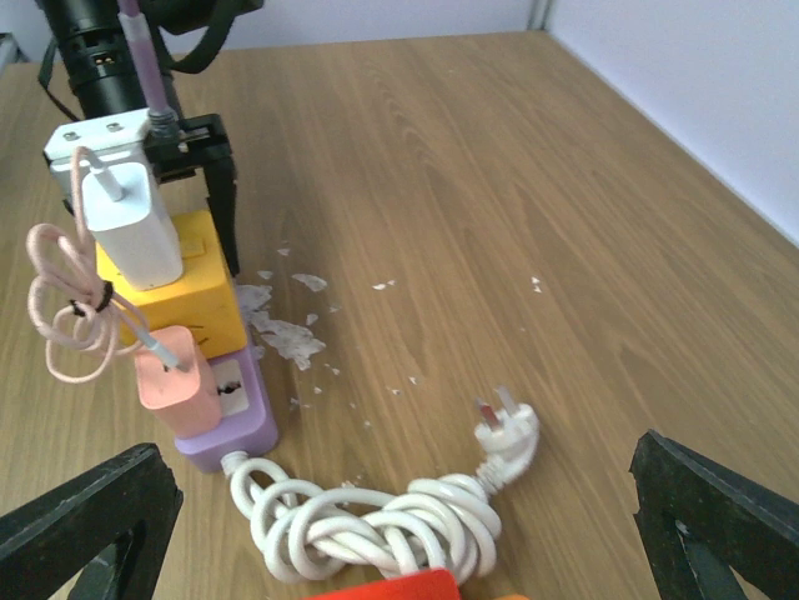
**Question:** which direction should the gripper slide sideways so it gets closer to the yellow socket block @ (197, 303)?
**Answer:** Left.

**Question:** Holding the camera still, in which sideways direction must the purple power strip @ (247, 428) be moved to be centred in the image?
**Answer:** Right.

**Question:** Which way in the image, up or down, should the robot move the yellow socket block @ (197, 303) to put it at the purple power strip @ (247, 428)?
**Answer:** Down.

